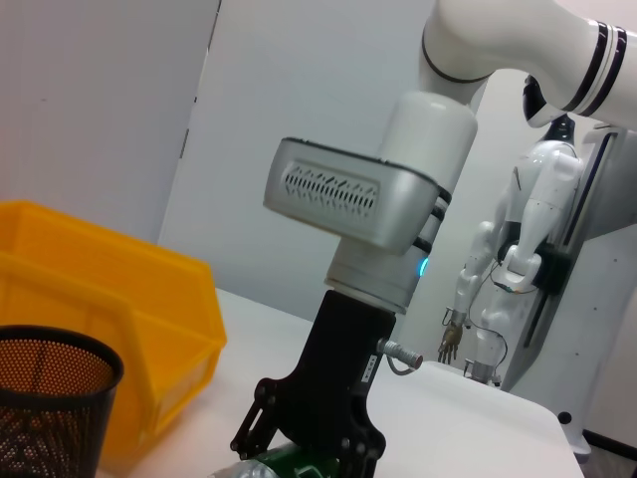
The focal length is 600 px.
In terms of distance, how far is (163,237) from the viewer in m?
0.920

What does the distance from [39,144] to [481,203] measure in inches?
89.00

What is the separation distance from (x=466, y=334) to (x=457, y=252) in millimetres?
391

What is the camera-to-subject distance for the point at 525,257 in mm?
1847

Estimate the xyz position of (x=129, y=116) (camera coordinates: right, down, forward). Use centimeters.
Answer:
(-21.1, -14.6, 71.0)

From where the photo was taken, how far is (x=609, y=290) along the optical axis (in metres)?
1.930

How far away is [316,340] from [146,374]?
113 millimetres

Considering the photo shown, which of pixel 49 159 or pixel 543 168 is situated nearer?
pixel 49 159

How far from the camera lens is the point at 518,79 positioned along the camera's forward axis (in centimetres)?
250.8

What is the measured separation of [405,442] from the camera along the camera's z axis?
582 millimetres

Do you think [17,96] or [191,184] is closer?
[17,96]

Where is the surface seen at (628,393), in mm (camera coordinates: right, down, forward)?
(1447, 698, 2794)

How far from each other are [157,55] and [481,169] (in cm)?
206.9

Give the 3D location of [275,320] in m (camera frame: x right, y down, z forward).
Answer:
(-0.048, 0.105, 0.806)

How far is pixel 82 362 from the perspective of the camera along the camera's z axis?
35.6 cm

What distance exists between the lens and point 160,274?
0.522 meters

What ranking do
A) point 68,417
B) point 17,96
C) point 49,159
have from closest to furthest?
point 68,417, point 17,96, point 49,159

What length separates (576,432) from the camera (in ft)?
6.718

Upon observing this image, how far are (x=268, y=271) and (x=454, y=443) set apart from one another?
404 mm

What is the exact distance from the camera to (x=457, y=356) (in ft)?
8.270

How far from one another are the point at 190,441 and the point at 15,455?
199 millimetres

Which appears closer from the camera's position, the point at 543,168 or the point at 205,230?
the point at 205,230

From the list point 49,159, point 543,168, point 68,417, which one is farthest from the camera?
point 543,168
